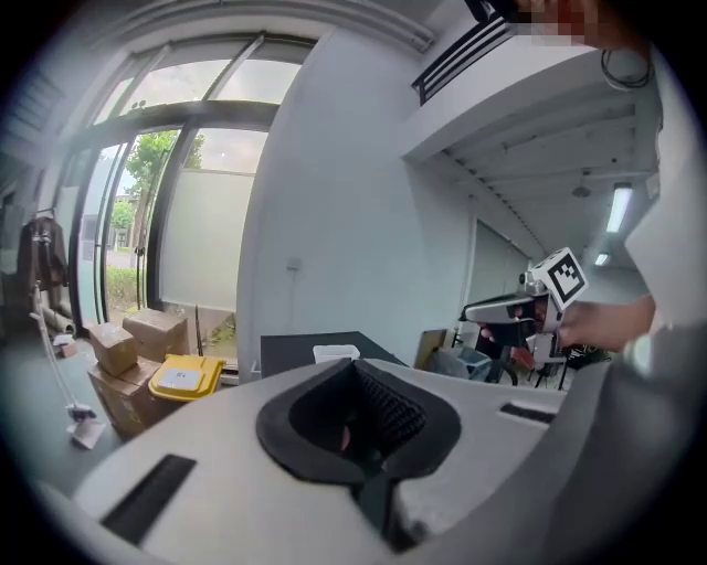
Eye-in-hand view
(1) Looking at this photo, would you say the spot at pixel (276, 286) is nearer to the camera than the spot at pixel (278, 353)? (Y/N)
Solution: N
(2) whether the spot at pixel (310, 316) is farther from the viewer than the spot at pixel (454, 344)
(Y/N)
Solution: N
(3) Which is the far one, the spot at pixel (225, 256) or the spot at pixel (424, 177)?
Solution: the spot at pixel (424, 177)
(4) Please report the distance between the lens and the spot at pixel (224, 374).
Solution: 1.26 m
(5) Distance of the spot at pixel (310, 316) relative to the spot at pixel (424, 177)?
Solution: 1.74 m
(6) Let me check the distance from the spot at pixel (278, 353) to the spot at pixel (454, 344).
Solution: 1.94 m
